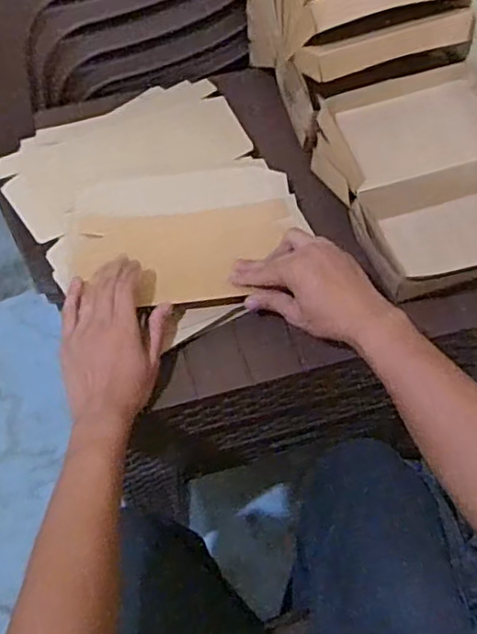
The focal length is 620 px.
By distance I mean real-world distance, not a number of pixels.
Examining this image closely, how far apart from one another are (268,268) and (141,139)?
0.939 ft

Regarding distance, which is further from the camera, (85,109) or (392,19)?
(85,109)

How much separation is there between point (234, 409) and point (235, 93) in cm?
42.1

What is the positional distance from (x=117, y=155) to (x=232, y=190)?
0.156m

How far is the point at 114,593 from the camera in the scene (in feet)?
1.490

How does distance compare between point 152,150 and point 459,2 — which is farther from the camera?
point 152,150

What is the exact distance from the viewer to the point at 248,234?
705 mm

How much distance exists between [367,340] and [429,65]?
374 mm

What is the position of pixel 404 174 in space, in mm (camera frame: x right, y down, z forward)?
(189, -162, 711)

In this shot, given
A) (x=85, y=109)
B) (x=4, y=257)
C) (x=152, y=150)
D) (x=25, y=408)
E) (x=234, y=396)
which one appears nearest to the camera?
(x=234, y=396)

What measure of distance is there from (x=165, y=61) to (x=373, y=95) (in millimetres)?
299

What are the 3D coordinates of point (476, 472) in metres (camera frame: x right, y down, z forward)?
(0.182, 0.119, 0.473)

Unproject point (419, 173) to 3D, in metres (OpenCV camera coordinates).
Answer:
(0.205, -0.162, 0.707)

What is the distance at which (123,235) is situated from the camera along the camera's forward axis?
672 millimetres

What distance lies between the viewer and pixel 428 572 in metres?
0.621

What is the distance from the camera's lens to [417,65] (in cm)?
71.5

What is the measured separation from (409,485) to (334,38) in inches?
18.72

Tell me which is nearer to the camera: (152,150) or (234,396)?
(234,396)

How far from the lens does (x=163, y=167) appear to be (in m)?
0.762

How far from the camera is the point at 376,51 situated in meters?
0.685

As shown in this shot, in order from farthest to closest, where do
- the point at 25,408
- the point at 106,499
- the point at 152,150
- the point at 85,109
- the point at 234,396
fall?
the point at 25,408, the point at 85,109, the point at 152,150, the point at 234,396, the point at 106,499

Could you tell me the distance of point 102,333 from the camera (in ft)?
1.908

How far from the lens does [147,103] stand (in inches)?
31.27
